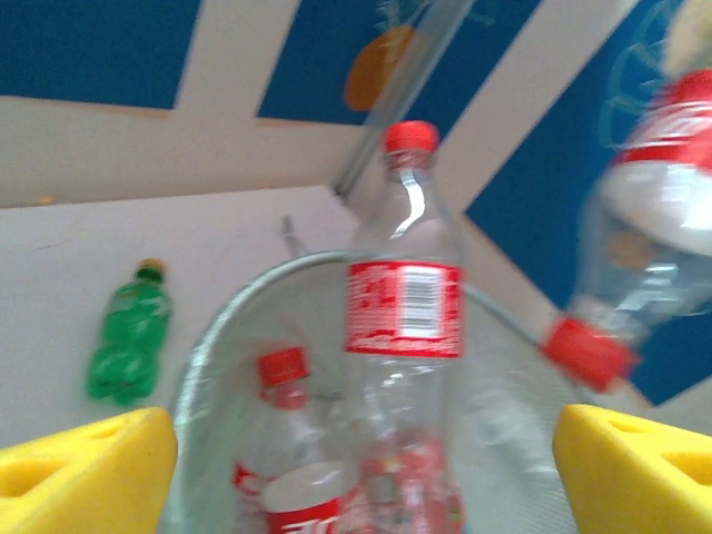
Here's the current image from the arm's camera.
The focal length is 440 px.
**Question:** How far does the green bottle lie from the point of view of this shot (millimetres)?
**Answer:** 380

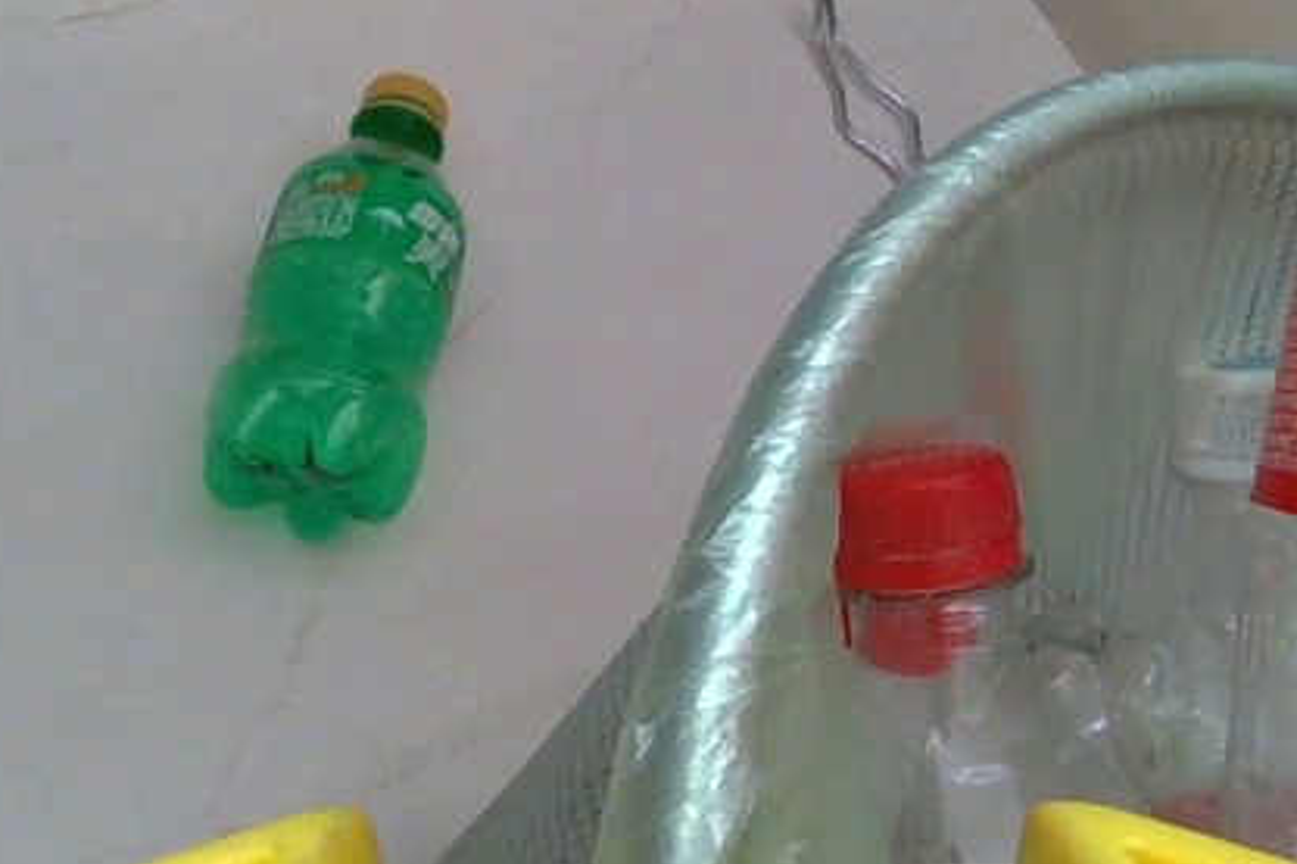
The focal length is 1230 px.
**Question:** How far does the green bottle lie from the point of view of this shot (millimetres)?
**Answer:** 328

